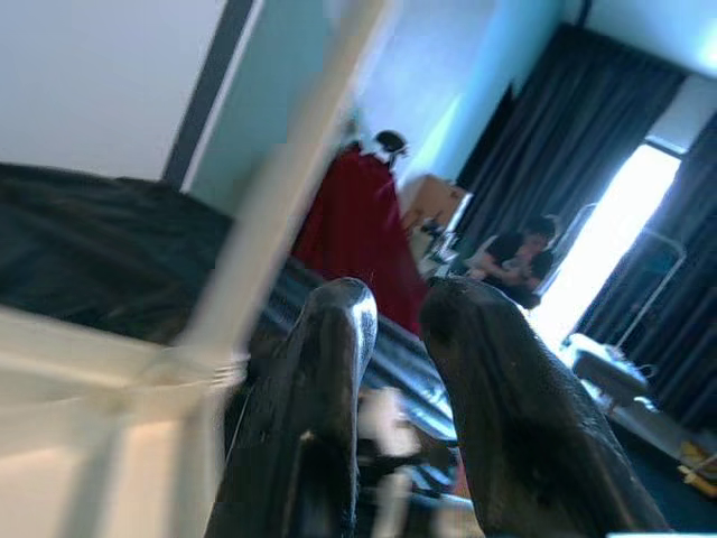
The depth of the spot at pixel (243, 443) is 64 mm.
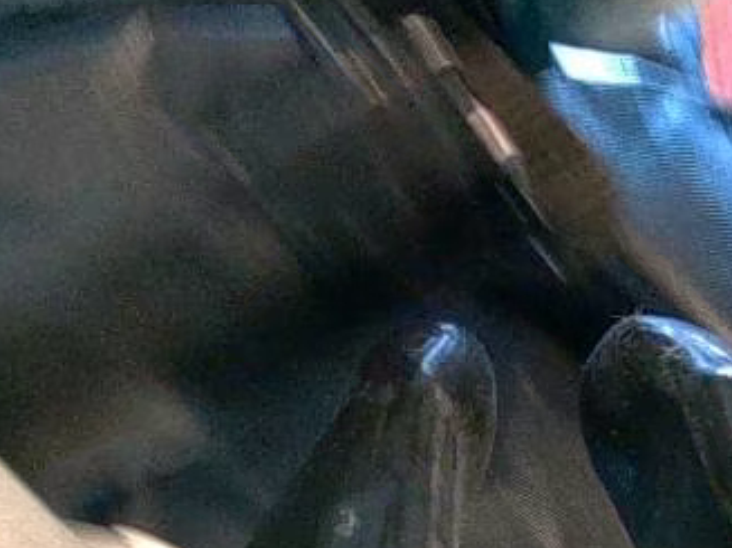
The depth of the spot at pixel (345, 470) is 71 mm.
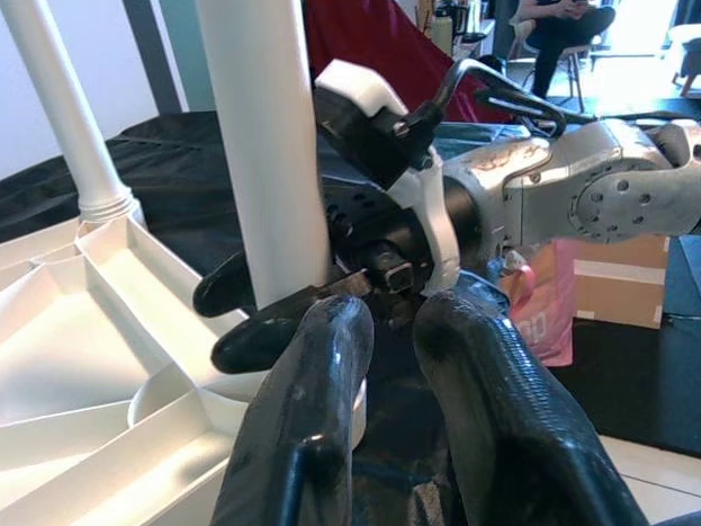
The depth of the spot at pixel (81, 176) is 411 mm.
